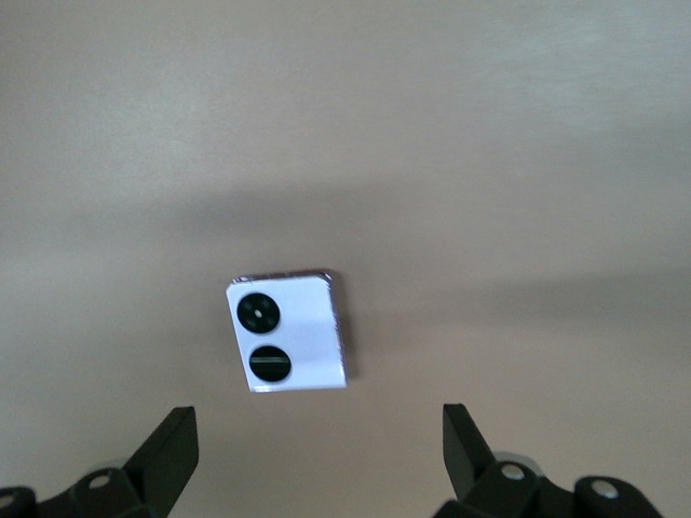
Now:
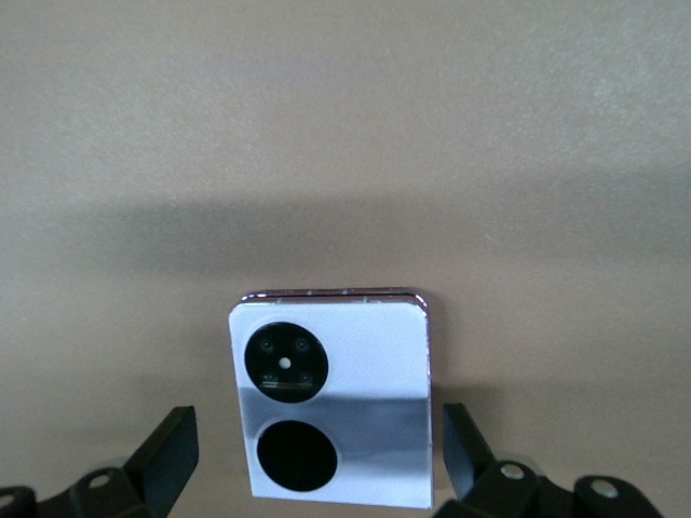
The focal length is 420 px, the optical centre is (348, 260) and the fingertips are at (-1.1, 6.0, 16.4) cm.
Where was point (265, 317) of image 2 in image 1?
[246, 290]
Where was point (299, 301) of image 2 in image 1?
[263, 280]
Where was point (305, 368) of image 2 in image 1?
[269, 316]
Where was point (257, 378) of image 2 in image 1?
[244, 323]
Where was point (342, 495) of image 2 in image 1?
[299, 380]
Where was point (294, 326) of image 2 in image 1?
[261, 294]
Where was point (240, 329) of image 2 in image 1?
[233, 298]
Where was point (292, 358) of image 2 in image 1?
[261, 311]
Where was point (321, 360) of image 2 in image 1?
[276, 311]
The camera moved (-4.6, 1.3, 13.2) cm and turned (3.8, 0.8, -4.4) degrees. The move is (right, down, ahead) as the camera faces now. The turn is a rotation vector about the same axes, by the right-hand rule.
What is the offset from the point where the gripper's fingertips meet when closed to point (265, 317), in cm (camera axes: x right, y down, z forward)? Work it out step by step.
Same point in image 1: (246, 290)
Lens distortion: small
Without the rotation = (246, 290) rotated by (-3.8, -0.8, 4.4) degrees = (236, 310)
Parallax in x = 236 − 265 = -29 px
Pixels from centre = 236 − 348 = -112 px
Depth = (focal length × move right − pixels from centre × move ahead) ÷ parallax = (420 × (-4.6) − (-112) × 13.2) ÷ (-29) = (-1932 − (-1478.4)) ÷ (-29) = -453.6 ÷ (-29) = 15.6 cm
Right of the camera = (x − centre x) × depth ÷ focal length = (265 − 348) × 15.6 ÷ 420 = -3.1 cm
Down from the camera = (y − centre y) × depth ÷ focal length = (317 − 260) × 15.6 ÷ 420 = 2.1 cm
From the fingertips = (right, down, depth) − fingertips = (-3.1, 2.1, 15.6) − (-1.1, 6.0, 16.4) = (-2.0, -3.9, -0.8) cm
Between the fingers? no
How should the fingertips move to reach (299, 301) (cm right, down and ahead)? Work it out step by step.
Same point in image 1: (263, 280)
Lens distortion: small
Without the rotation = (263, 280) rotated by (-3.8, -0.8, 4.4) degrees = (254, 301)
Parallax in x = 254 − 299 = -45 px
Pixels from centre = 254 − 348 = -94 px
Depth = (focal length × move right − pixels from centre × move ahead) ÷ parallax = (420 × (-4.6) − (-94) × 13.2) ÷ (-45) = (-1932 − (-1240.8)) ÷ (-45) = -691.2 ÷ (-45) = 15.4 cm
Right of the camera = (x − centre x) × depth ÷ focal length = (299 − 348) × 15.4 ÷ 420 = -1.8 cm
Down from the camera = (y − centre y) × depth ÷ focal length = (301 − 260) × 15.4 ÷ 420 = 1.5 cm
From the fingertips = (right, down, depth) − fingertips = (-1.8, 1.5, 15.4) − (-1.1, 6.0, 16.4) = (-0.7, -4.5, -1.0) cm
Between the fingers? no
